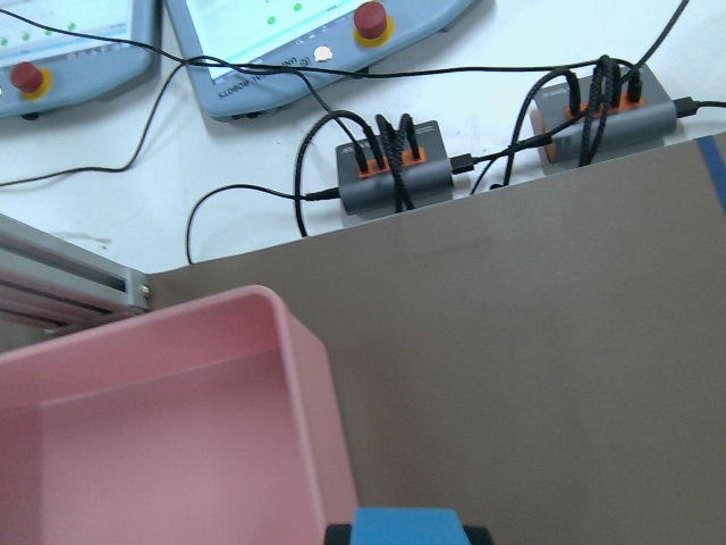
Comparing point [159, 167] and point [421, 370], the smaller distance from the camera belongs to point [421, 370].
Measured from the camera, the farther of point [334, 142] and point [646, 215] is point [334, 142].
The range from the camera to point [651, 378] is 11.4 inches.
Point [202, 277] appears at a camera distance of 14.1 inches.
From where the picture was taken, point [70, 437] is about 13.7 inches away.
